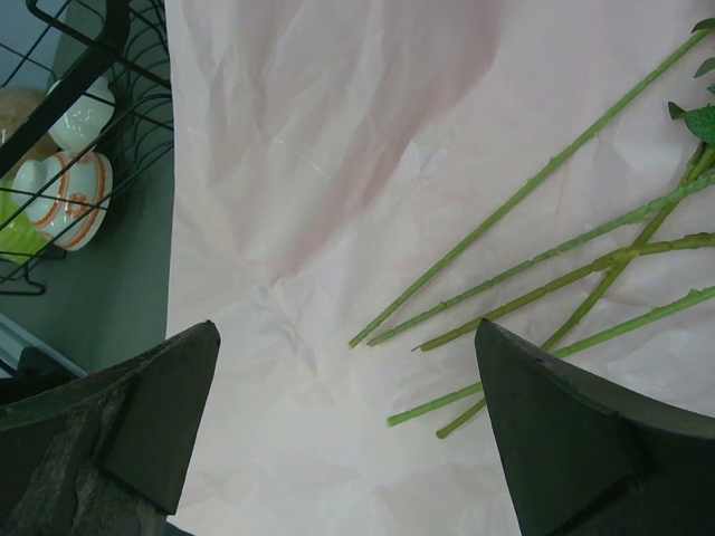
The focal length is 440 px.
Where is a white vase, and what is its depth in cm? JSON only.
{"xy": [68, 200], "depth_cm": 39.9}
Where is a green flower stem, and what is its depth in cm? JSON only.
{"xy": [684, 49], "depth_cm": 24.5}
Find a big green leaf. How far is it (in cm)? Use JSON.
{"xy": [698, 120], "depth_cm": 21.0}
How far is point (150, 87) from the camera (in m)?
0.481
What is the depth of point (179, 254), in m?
0.321
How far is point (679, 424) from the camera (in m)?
0.068
